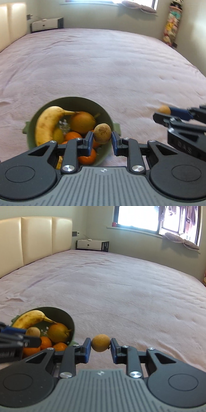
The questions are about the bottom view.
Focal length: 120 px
**Question:** what is distance of the headboard at [15, 244] to the camera
I need it in centimetres. Round it.
**Answer:** 74

**Question:** what is distance of the spot at pixel [2, 294] to the camera
I need it in centimetres. Round it.
**Answer:** 52

**Question:** what is distance of the bed cover at [118, 288] to the camera
I need it in centimetres. Round it.
**Answer:** 64

**Question:** what is distance of the spot at pixel [6, 299] to the camera
I need it in centimetres. Round it.
**Answer:** 47

**Question:** what is distance of the spot at pixel [93, 402] to the camera
I need it in centimetres. Round it.
**Answer:** 4

**Question:** what is distance of the spot at pixel [140, 219] to the camera
I need it in centimetres. Round it.
**Answer:** 174

